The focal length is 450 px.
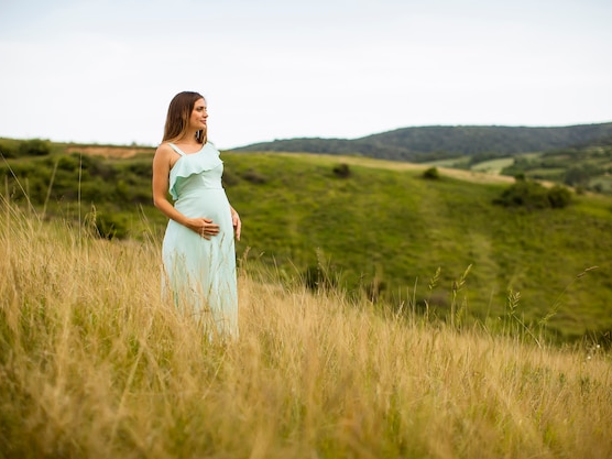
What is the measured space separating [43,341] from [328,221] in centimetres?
5215

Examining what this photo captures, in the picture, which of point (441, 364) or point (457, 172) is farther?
point (457, 172)

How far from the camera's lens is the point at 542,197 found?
190ft

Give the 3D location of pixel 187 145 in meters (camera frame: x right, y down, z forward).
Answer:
(-0.95, -0.67, 3.66)

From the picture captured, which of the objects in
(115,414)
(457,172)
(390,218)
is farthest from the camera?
(457,172)

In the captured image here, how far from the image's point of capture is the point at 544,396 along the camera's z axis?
2.78m

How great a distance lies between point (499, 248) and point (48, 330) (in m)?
54.2

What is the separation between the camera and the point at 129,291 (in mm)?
2765

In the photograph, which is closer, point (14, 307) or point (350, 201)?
point (14, 307)

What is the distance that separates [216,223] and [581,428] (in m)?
2.71

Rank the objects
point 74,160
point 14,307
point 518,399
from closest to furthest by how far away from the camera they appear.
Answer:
point 14,307 → point 518,399 → point 74,160

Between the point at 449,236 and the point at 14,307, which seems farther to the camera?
the point at 449,236

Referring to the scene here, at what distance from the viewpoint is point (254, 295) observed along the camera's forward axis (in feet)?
12.9

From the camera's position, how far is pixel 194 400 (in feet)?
5.90

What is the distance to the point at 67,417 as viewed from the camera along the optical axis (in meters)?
1.52

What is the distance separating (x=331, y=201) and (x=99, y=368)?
56517mm

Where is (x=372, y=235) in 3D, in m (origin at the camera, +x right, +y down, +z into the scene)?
(7.79, 0.64, 52.24)

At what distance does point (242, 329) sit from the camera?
9.82ft

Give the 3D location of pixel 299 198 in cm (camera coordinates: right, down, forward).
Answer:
(-75, -401, 5852)

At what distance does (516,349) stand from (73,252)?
10.9 feet

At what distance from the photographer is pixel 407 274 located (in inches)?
1750

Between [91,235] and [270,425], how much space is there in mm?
2659

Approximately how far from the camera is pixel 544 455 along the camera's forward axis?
6.46ft
